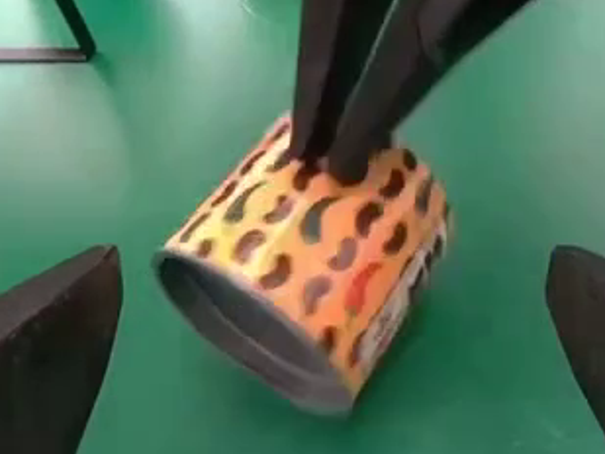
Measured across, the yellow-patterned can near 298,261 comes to 2.2 in.
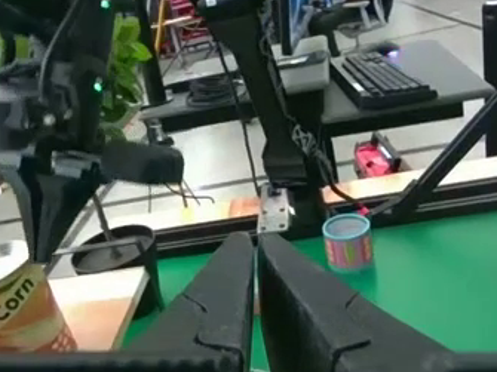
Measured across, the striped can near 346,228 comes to 2.3 in.
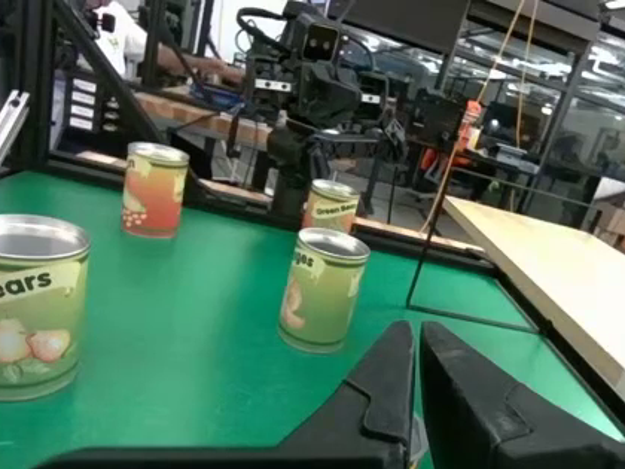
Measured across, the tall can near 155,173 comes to 2.4 in.
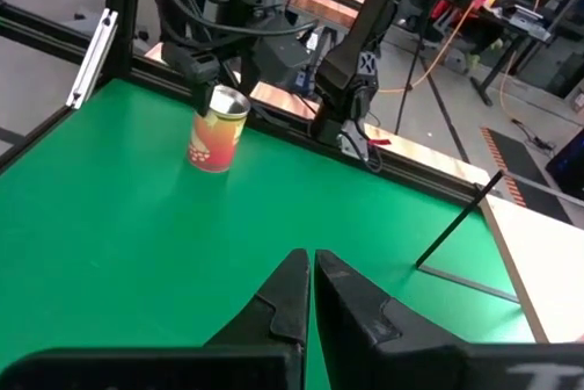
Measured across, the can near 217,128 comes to 2.4 in.
